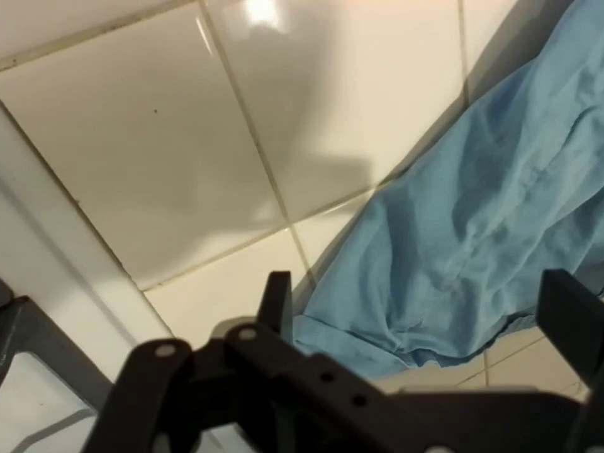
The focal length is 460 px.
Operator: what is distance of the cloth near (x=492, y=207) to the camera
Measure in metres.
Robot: about 0.216 m
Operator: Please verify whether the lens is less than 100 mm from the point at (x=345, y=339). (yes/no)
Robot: no
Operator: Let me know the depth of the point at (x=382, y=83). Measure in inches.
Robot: about 8.4 in
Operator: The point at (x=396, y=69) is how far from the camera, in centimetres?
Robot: about 21.3 cm
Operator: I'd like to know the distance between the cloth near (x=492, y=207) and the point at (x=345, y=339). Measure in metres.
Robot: about 0.104 m
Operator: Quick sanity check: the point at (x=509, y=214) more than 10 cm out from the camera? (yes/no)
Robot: yes
